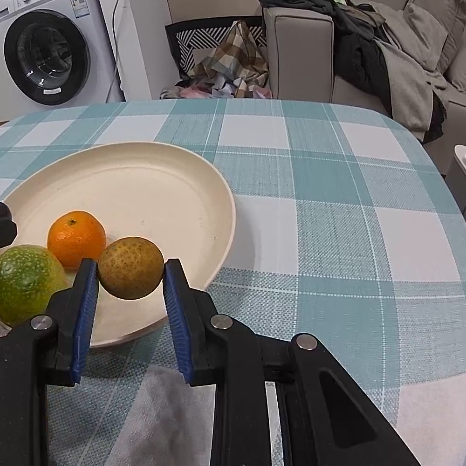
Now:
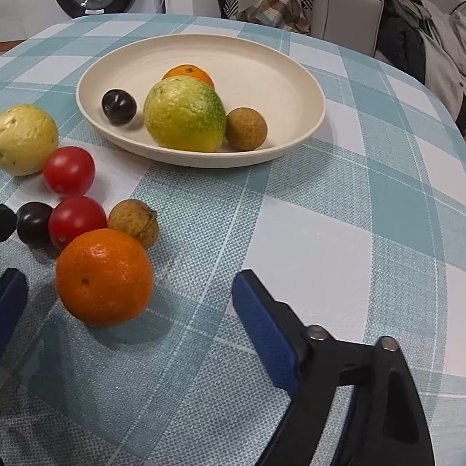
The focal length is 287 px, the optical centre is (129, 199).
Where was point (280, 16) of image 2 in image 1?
[236, 61]
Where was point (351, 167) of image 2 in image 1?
[274, 298]
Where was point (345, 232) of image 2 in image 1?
hidden
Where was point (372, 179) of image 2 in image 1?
[302, 308]
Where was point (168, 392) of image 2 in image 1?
out of view
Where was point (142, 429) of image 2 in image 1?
out of view
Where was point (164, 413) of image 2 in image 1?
out of view
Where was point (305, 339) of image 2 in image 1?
on the gripper
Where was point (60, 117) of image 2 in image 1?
out of view
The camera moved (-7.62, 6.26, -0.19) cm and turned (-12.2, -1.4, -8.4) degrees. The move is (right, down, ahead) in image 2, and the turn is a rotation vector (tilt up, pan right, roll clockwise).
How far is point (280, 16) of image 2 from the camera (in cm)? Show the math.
Match in image 1: (236, 61)
Lens distortion: too large to triangulate
Depth by eye: about 103.1 cm
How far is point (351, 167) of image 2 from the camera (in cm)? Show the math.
Match in image 1: (274, 298)
Lens distortion: too large to triangulate
Depth by eye: about 15.9 cm
